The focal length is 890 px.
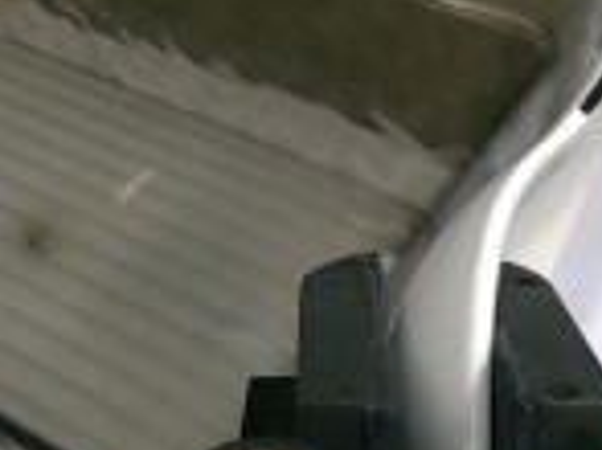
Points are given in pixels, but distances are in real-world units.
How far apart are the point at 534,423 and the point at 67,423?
18.6 cm

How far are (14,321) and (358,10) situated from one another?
0.439ft

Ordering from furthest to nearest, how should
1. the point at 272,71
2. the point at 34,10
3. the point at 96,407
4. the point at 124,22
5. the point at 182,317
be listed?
the point at 34,10 > the point at 124,22 > the point at 272,71 > the point at 182,317 > the point at 96,407

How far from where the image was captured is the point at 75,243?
0.925 feet

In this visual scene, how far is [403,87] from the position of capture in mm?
265

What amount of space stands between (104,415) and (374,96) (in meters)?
0.12

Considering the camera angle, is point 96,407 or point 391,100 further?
point 391,100

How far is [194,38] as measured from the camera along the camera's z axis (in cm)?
29.9

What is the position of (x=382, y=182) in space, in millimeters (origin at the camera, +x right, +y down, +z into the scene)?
(27, -14, 294)

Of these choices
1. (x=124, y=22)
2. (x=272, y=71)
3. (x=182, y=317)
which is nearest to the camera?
(x=182, y=317)

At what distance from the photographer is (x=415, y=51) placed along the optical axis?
0.827 feet

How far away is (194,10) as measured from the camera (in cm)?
28.9

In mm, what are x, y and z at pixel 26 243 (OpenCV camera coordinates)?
(-86, 6, 283)

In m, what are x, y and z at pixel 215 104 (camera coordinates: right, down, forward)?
(-0.030, -0.042, 0.318)

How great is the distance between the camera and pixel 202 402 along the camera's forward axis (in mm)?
240

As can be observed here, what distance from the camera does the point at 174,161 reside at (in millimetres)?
306

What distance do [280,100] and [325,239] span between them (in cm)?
5.2

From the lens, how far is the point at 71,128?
0.32m

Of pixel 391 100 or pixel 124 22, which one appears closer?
pixel 391 100

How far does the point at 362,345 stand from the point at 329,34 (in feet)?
0.63

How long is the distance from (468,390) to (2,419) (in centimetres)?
9.5

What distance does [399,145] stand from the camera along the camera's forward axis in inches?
11.19

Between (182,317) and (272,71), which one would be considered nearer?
(182,317)
